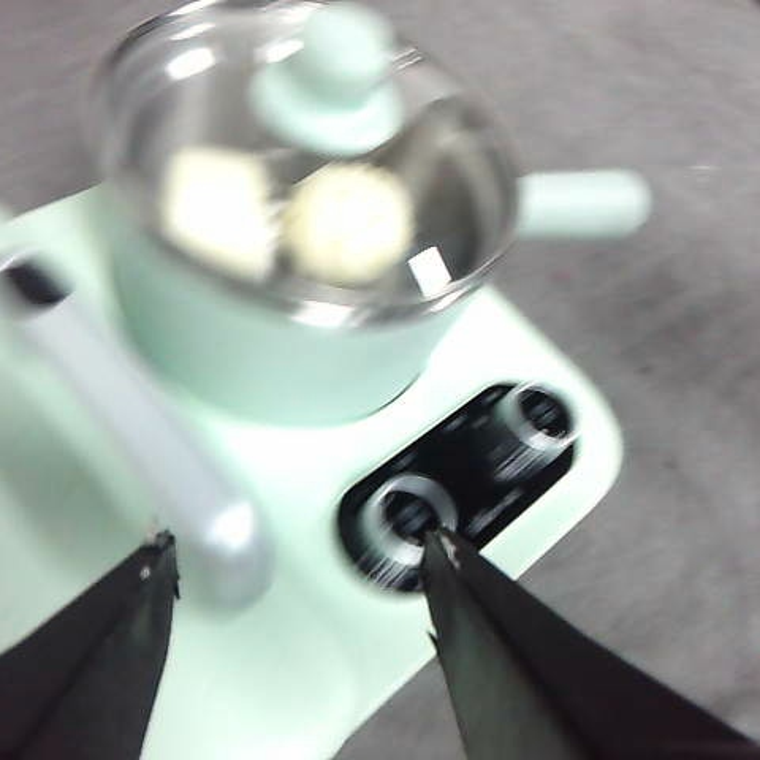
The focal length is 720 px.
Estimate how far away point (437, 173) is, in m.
0.321
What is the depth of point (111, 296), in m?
0.309
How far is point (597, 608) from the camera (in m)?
0.352
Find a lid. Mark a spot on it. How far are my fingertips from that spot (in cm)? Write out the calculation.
Where the fingertips would meet: pixel (309, 553), depth ~ 12.3 cm
Lid: pixel (285, 209), depth ~ 30.3 cm
Forward = object depth - fingertip depth = 30.3 - 12.3 = 18.0 cm
Right of the fingertips ~ -0.8 cm
Down from the fingertips ~ -10.2 cm
Straight-line distance = sqrt(forward**2 + right**2 + down**2) = sqrt(18.0**2 + (-0.8)**2 + (-10.2)**2) = 20.7 cm
